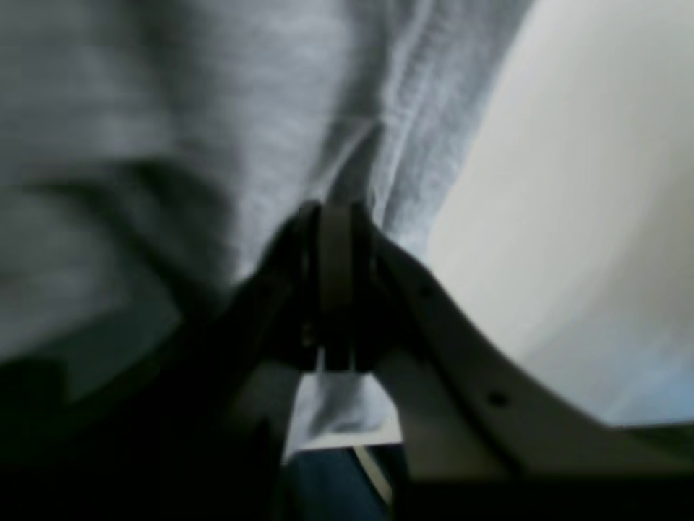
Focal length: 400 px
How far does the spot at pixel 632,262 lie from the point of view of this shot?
Its depth is about 0.228 meters.
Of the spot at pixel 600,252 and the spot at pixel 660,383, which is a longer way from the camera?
The spot at pixel 660,383, I'd say.
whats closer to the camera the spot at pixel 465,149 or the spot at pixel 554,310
Going with the spot at pixel 465,149.
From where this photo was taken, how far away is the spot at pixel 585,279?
0.211 meters or so.
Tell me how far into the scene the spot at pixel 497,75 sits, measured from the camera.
I'd say 0.131 meters.
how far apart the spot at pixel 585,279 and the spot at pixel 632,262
Best guess: 0.042 meters.
